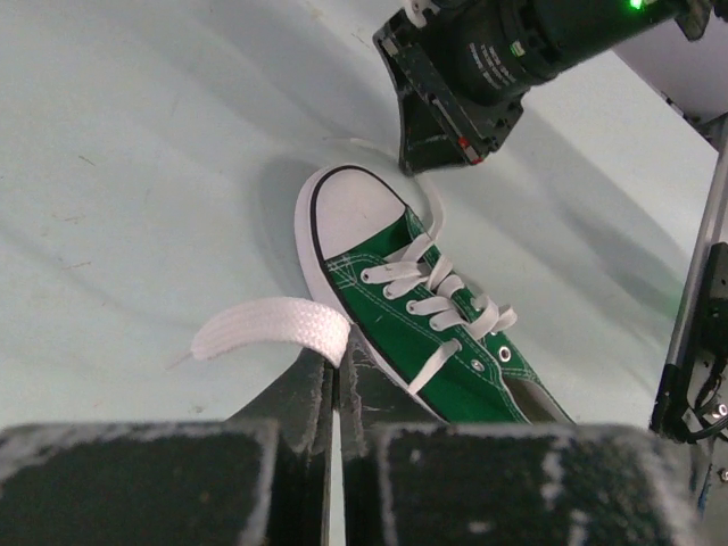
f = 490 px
Query: The surface at column 546, row 257 or the surface at column 640, row 452, which one's closer?
Result: the surface at column 640, row 452
Query: For this image, determine the depth of the surface at column 124, row 66. Roughly is fine.
Result: 32 cm
Query: What's the distance from my viewpoint to the surface at column 577, row 172? Roughly is fine.
Result: 48 cm
